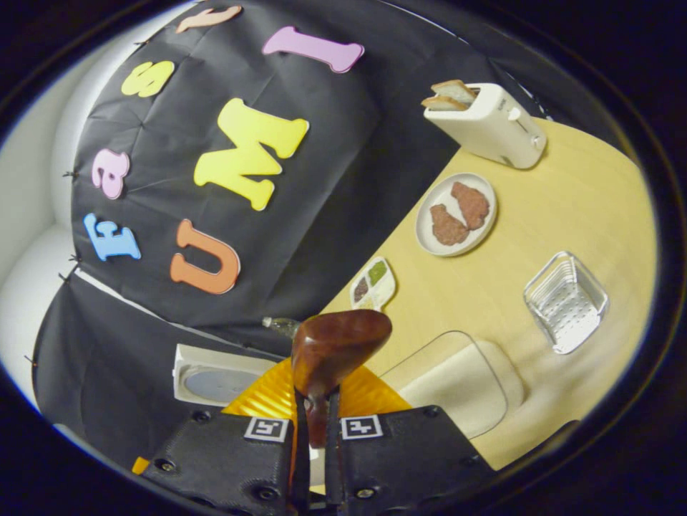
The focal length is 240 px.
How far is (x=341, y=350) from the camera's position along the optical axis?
6.9 centimetres

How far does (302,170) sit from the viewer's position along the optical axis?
64.8 centimetres

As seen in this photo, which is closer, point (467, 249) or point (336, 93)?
point (467, 249)

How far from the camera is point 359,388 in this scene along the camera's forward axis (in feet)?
0.320

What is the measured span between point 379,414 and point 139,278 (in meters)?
1.145

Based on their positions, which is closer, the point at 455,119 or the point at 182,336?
the point at 455,119

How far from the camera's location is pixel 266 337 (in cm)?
102.1

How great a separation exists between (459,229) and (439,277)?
0.117 m

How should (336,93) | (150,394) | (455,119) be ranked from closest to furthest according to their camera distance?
(455,119) → (336,93) → (150,394)

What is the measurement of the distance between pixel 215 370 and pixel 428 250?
0.494m

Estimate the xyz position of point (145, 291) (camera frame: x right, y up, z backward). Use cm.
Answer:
(-90.4, -17.6, -76.3)

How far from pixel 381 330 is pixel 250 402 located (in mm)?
70

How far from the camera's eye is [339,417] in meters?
0.075

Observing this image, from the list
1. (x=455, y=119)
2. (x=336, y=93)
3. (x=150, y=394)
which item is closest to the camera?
(x=455, y=119)

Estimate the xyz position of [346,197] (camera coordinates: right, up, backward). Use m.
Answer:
(0.011, 0.212, -0.695)

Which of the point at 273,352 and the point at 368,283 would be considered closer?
the point at 368,283

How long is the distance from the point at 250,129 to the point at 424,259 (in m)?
0.643

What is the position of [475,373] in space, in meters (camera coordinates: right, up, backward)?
(0.202, -0.187, -0.256)

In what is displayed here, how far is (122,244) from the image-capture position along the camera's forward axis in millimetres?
647

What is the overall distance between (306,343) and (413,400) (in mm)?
382

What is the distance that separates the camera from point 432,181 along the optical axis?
66.9 cm

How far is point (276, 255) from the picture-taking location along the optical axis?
79.8 cm

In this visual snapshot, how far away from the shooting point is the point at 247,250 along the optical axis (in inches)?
30.78
